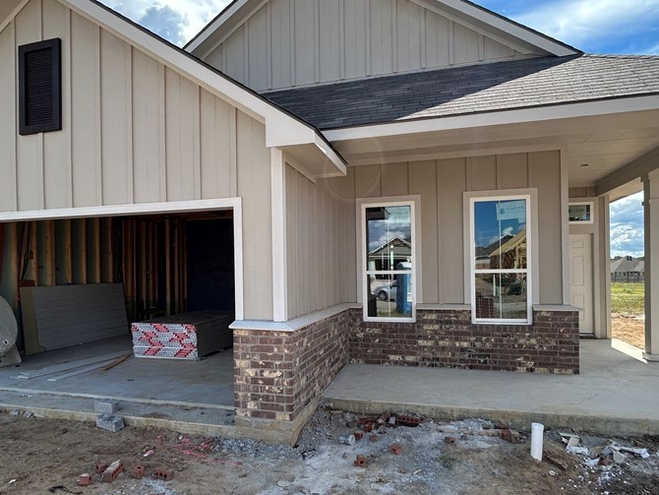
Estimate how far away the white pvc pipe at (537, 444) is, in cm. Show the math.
Opposite edges: (538, 422), (536, 461)
Physical span ≈ 35.9 cm
Span in pixels = √((538 - 536)² + (461 - 422)²) = 39 px
Focal length ≈ 460 px
Distance from the camera = focal length · physical span / span in pixels = 460 · 35.9 / 39 = 423.4 cm
